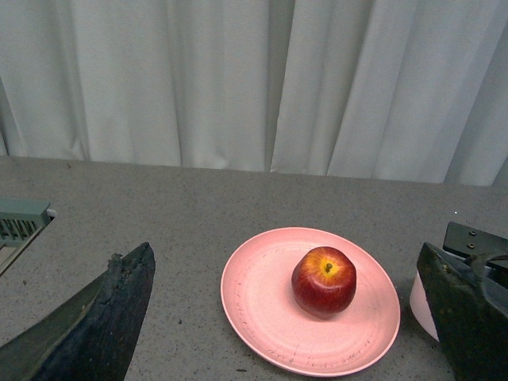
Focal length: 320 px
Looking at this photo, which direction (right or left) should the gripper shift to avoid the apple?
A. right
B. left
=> B.
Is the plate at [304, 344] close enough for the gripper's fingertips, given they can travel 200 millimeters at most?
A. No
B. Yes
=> A.
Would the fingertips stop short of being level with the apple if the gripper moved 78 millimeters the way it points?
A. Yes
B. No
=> A.
